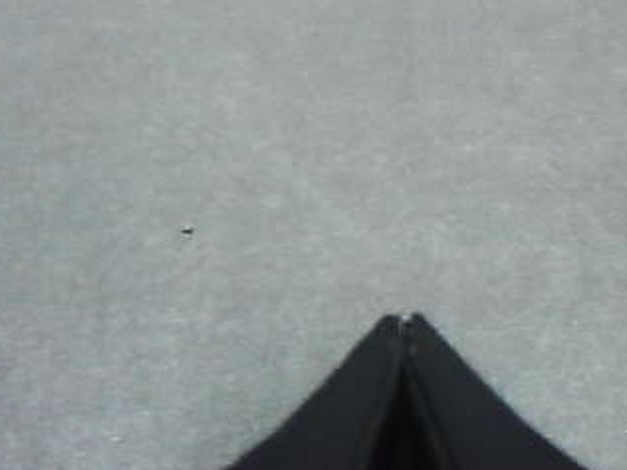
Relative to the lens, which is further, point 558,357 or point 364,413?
point 558,357

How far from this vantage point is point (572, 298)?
0.883ft

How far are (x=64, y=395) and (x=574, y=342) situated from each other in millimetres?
141

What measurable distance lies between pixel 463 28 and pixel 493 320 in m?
0.160

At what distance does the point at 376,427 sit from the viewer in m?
0.098

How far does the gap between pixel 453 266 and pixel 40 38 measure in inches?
7.89

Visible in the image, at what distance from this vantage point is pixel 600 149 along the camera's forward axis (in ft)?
1.040

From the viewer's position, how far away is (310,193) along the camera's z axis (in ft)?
1.001

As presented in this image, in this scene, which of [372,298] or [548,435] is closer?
[548,435]

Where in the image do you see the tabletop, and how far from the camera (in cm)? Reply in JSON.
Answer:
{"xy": [350, 84], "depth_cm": 34.8}

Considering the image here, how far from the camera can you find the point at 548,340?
0.258m

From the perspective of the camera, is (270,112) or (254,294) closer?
(254,294)

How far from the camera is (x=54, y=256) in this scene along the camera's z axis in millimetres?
287

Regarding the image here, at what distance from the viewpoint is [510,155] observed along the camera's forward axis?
316mm

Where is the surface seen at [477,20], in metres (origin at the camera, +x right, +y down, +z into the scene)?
(0.071, -0.093, 0.381)

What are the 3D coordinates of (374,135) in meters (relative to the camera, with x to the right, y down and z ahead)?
(0.022, -0.036, 0.326)

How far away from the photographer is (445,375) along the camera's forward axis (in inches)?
4.28
